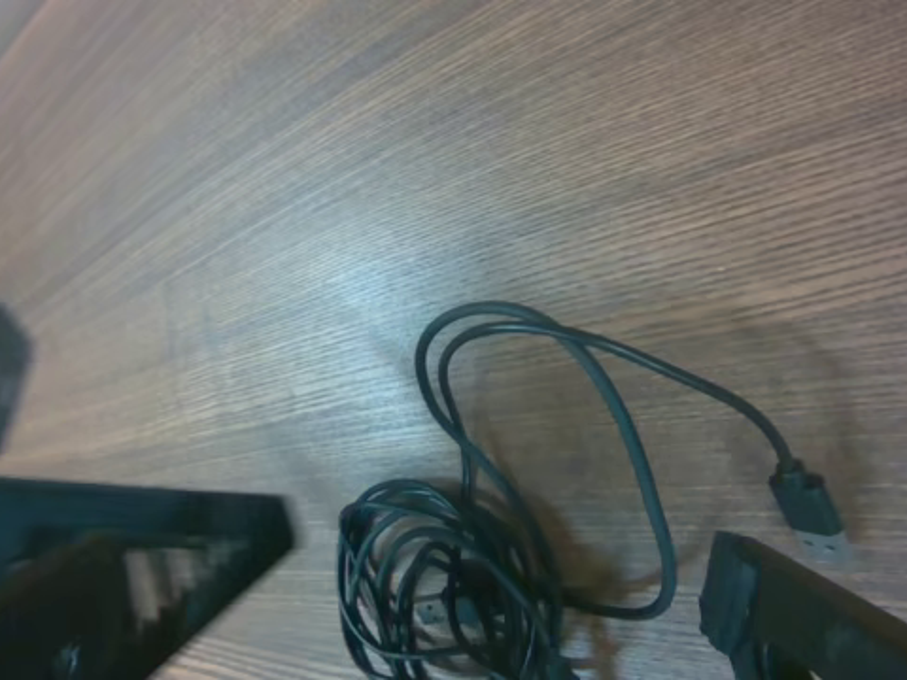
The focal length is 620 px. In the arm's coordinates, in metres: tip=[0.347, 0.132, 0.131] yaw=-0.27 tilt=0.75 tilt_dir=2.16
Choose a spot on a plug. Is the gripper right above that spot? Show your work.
Plug: at (796, 484)
Where the gripper would land: (660, 452)
Error right in the picture ≈ 0.041 m
Error up in the picture ≈ -0.003 m
Picture right, in the arm's axes = (cos(yaw), sin(yaw)) = (cos(-0.27), sin(-0.27)) = (0.964, -0.267)
Picture up, in the arm's axes = (-sin(yaw), cos(yaw)) = (0.267, 0.964)
Move = error right * picture right + error up * picture up = 0.041 * (0.964, -0.267) + (-0.003) * (0.267, 0.964) = (0.039, -0.014) m
Goal = tip + move = (0.347, 0.132) + (0.039, -0.014) = (0.386, 0.118) m
Distance to move = sqrt(0.039^2 + (-0.014)^2) = 0.041 m
Lined up (within 0.02 m)? 0.041 >= 0.02, so no
